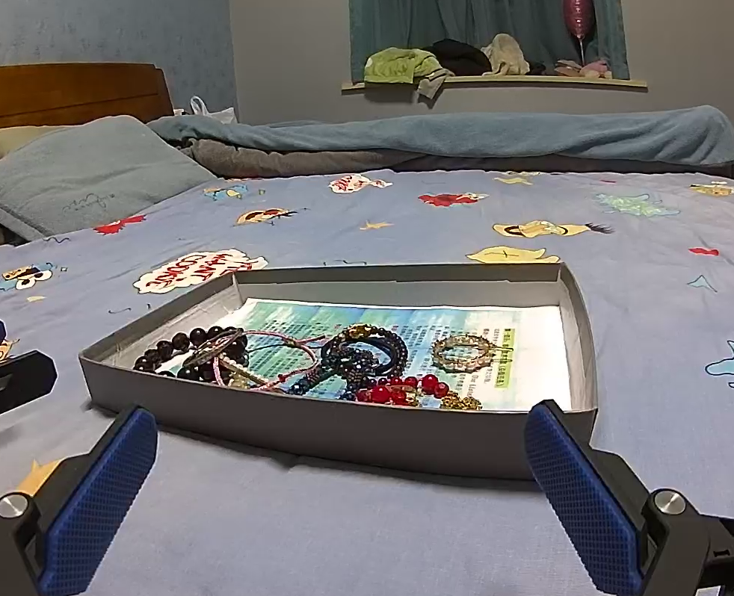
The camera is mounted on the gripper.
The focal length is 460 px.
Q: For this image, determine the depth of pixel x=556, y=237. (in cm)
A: 52 centimeters
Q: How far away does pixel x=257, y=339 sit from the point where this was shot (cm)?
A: 35 centimeters
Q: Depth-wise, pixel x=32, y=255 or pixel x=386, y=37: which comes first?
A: pixel x=32, y=255
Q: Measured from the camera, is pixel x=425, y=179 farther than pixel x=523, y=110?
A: no
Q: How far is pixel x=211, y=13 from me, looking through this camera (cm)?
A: 209 centimeters
